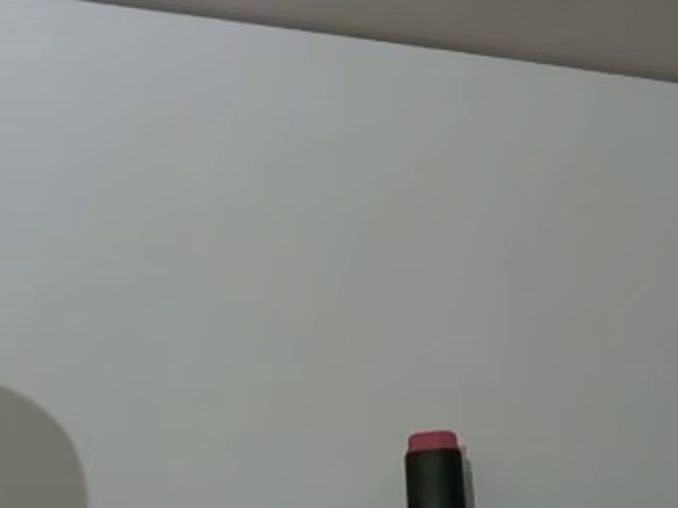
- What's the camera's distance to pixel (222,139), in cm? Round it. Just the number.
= 27
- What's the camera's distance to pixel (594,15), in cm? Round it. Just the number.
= 25
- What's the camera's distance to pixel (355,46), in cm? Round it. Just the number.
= 28
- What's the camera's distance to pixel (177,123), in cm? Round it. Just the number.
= 28
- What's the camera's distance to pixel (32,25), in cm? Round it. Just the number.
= 31
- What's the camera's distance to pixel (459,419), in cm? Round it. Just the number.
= 21
